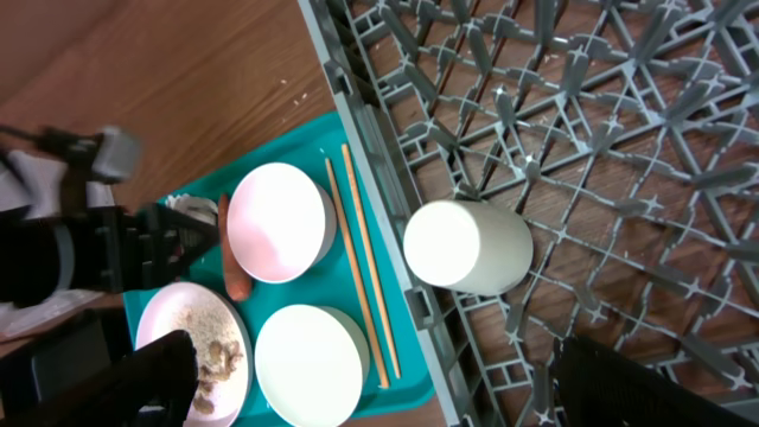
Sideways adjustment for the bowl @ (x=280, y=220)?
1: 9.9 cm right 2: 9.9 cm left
2
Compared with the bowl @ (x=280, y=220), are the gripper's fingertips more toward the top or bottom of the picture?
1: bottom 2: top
1
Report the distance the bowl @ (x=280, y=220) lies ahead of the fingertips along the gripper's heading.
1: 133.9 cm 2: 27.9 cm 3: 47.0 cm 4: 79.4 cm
2
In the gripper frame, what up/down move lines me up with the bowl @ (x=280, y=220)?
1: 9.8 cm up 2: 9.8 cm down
2
